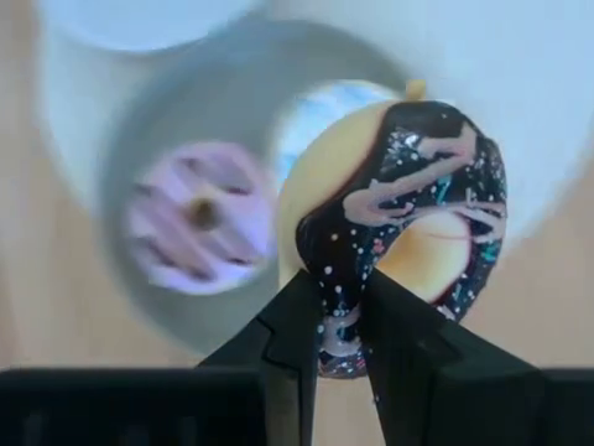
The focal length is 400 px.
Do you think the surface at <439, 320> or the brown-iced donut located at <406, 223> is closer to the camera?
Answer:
The surface at <439, 320>
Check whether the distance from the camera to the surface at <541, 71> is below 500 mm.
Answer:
Yes
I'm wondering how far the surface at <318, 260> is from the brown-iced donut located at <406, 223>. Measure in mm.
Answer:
Approximately 25 mm
